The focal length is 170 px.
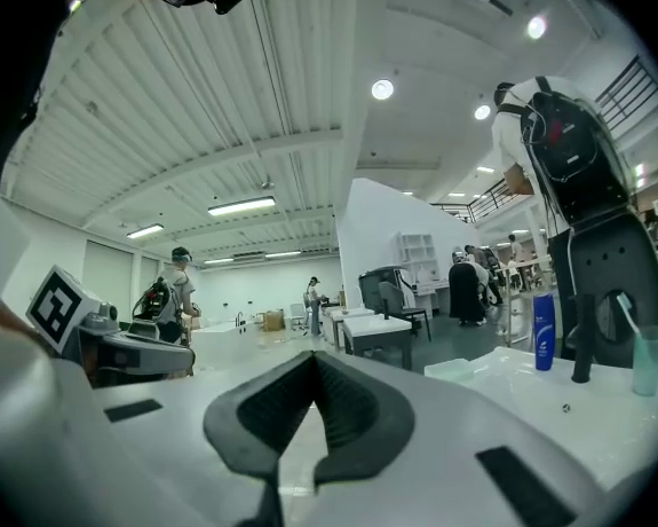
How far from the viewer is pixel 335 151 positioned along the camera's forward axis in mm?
2053

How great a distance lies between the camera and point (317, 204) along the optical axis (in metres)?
3.404

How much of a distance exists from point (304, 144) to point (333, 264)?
3466mm

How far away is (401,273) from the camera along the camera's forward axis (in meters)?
2.519

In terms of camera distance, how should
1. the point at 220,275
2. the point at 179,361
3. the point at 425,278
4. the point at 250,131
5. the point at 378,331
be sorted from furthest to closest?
the point at 220,275 > the point at 425,278 > the point at 250,131 > the point at 378,331 > the point at 179,361

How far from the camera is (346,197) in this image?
9.361 ft

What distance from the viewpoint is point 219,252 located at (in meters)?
4.251

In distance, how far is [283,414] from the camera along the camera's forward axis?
0.067 metres

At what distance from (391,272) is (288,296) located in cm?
300.9

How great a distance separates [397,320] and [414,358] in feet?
2.269

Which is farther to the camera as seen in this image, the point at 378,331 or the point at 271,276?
the point at 271,276

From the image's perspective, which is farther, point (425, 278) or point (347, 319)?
point (425, 278)

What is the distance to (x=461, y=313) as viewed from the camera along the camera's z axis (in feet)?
6.978

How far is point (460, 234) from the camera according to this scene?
3.852 m

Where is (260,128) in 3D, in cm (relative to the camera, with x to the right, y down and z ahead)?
(-73.3, -148.6, 153.4)

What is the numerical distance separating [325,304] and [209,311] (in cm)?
329.2

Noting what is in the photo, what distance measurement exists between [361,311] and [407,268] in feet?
6.494

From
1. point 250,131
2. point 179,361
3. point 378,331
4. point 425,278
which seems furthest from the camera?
point 425,278

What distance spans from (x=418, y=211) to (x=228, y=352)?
4924 mm

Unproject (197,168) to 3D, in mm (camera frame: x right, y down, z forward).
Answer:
(-1611, -1184, 1649)

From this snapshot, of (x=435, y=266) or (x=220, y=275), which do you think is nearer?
(x=435, y=266)

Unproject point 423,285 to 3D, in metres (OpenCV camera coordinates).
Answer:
(1.861, 0.431, 3.160)

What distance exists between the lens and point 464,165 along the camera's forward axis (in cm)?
449.9
